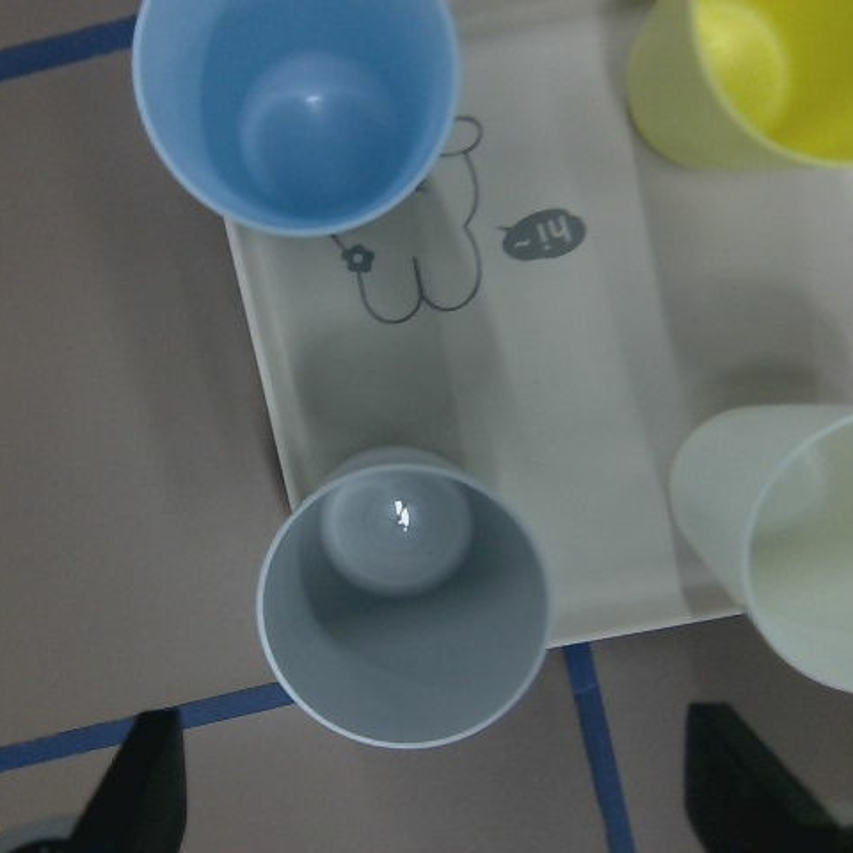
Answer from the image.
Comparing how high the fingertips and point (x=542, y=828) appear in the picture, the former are higher.
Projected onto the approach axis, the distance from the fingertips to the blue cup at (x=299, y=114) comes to 4.9 in.
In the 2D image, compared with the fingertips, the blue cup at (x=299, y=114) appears higher.
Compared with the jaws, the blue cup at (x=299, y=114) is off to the left.
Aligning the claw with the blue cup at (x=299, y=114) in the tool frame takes 1.4 in to the left and 5.8 in up.
